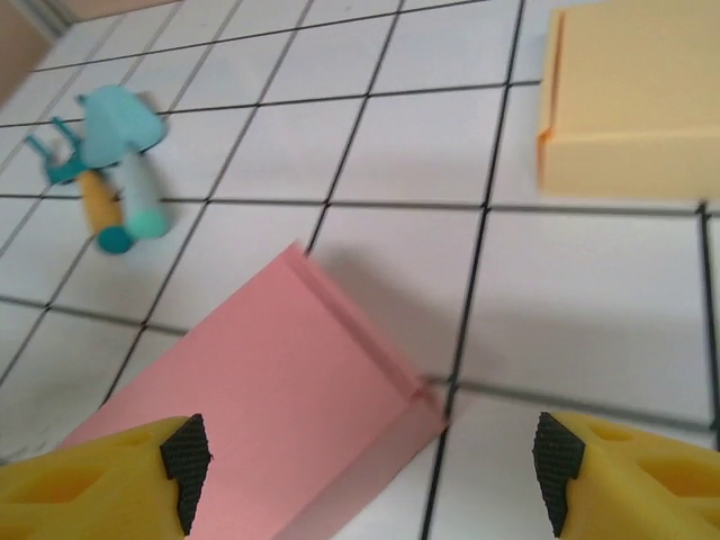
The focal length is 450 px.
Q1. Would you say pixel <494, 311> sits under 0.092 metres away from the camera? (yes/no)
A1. no

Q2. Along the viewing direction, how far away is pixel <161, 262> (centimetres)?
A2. 31 centimetres

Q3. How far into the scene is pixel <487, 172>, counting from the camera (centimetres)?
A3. 26 centimetres

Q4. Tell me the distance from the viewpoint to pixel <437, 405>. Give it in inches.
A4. 8 inches

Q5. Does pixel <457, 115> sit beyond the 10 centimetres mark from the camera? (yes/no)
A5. yes

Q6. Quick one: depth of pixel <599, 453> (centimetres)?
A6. 7 centimetres

